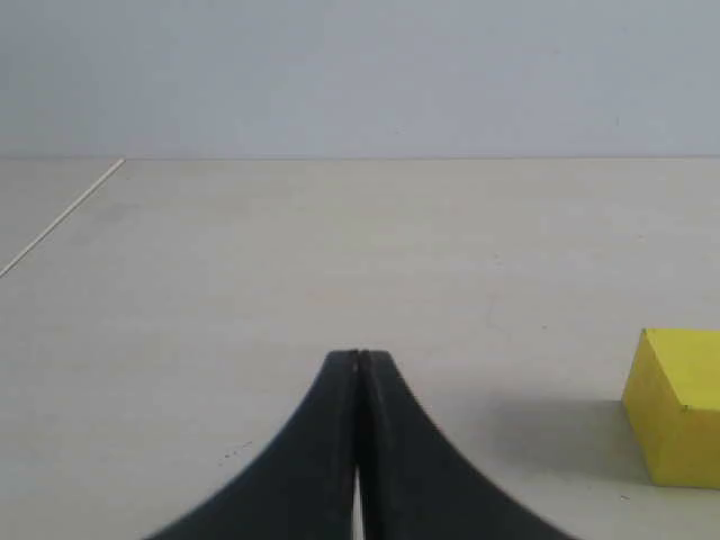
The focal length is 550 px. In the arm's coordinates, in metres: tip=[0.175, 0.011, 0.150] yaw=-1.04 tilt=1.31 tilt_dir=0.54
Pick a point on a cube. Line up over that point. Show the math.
Cube: pixel (678, 407)
Going straight down, the gripper lands: below the image
Error right in the image ~ 0.147 m
Error up in the image ~ 0.096 m
Image right, in the arm's axes = (cos(yaw), sin(yaw)) = (cos(-1.04), sin(-1.04)) = (0.506, -0.862)
Image up, in the arm's axes = (-sin(yaw), cos(yaw)) = (0.862, 0.506)
Move = error right * image right + error up * image up = 0.147 * (0.506, -0.862) + 0.096 * (0.862, 0.506) = (0.157, -0.078) m
Target = tip + move = (0.175, 0.011) + (0.157, -0.078) = (0.332, -0.067) m
Length of the move = sqrt(0.157**2 + (-0.078)**2) = 0.175 m
Lined up already (within 0.02 m)? 0.175 >= 0.02, so no
